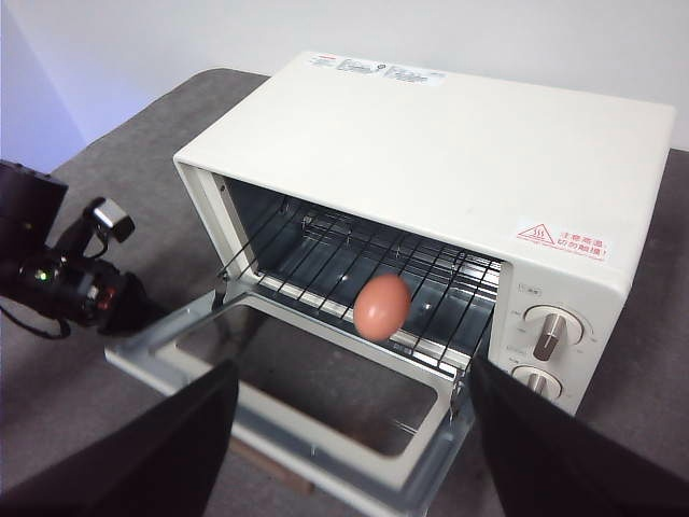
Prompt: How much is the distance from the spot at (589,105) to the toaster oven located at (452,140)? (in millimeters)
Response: 118 millimeters.

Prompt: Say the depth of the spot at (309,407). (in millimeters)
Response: 462 millimeters.

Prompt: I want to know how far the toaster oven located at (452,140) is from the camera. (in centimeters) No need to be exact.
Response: 39 centimeters.

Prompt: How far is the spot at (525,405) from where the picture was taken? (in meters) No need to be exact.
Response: 0.09 meters.

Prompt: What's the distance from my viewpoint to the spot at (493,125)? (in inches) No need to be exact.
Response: 16 inches.

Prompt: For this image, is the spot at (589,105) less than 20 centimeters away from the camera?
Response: No.

